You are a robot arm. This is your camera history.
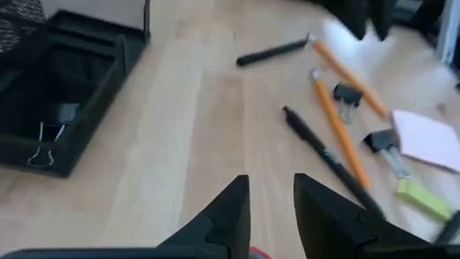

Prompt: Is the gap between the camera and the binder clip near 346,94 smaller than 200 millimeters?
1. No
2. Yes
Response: 1

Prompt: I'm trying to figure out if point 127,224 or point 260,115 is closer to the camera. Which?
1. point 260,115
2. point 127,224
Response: 2

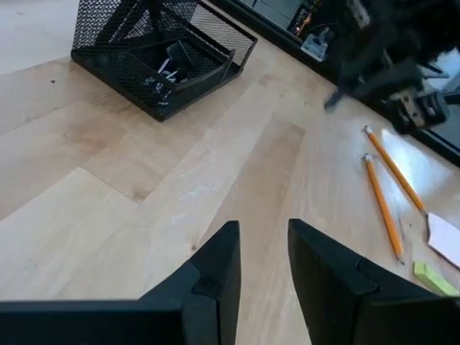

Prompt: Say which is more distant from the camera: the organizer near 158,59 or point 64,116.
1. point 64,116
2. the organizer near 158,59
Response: 2

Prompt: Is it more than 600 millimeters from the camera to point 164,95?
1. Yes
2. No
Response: 2

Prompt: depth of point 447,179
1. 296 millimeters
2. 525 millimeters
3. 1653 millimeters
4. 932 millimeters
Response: 2

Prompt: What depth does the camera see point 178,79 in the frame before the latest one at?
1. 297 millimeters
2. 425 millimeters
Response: 1

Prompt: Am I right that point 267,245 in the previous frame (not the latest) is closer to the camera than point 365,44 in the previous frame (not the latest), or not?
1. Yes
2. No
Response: 1

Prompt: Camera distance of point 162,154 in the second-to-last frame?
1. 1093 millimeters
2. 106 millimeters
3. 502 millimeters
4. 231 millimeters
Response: 4

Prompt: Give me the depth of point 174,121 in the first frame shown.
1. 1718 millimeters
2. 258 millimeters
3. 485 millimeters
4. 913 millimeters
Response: 2

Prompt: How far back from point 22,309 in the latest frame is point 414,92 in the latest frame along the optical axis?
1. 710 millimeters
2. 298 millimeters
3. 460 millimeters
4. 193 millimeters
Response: 2

